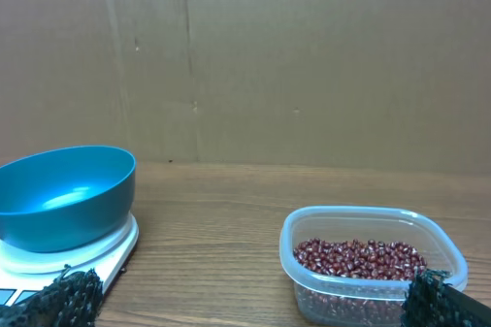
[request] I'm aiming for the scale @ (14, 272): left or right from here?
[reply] Left
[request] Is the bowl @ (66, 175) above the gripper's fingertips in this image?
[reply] Yes
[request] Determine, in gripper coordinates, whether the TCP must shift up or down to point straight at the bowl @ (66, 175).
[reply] Down
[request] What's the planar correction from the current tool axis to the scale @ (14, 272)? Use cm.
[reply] 25 centimetres to the left and 15 centimetres down
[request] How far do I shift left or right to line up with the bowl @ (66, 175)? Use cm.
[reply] 26 centimetres to the left
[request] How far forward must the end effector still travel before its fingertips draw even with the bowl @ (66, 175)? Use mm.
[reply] Approximately 310 millimetres
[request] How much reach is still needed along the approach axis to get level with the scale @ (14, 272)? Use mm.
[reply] Approximately 175 millimetres
